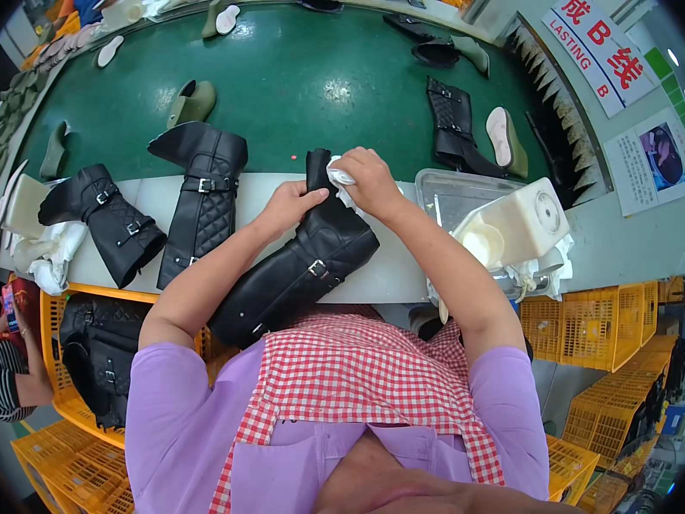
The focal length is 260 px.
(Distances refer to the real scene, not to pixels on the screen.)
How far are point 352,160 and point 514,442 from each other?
41.0cm

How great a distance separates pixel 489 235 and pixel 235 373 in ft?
1.647

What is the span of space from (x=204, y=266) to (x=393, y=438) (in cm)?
30.3

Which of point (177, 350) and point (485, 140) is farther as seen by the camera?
point (485, 140)

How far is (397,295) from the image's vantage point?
49.8 cm

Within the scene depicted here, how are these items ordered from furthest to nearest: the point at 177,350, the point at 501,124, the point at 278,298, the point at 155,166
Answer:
the point at 501,124
the point at 155,166
the point at 278,298
the point at 177,350

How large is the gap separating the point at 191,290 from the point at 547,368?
2.310 m

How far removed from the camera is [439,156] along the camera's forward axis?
0.607 meters

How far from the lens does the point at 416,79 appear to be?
658mm

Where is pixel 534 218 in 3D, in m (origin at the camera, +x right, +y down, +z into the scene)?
(0.348, -0.069, 0.382)

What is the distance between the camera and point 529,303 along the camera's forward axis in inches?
53.99

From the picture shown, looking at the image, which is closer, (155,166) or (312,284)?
(312,284)

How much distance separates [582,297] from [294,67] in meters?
1.662

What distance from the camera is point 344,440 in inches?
7.48

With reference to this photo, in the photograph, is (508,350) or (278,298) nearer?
(508,350)

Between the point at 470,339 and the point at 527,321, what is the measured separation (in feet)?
4.903

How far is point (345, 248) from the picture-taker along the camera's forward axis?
409 mm

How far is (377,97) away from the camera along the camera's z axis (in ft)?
2.033

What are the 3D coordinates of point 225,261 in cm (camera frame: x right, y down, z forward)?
(-15.7, 0.6, 33.1)

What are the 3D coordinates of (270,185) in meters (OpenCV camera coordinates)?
(-0.141, -0.140, 0.490)

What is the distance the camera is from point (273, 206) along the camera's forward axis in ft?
1.224

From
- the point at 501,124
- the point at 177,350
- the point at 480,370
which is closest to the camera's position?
the point at 177,350

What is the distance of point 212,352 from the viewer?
57.1 cm
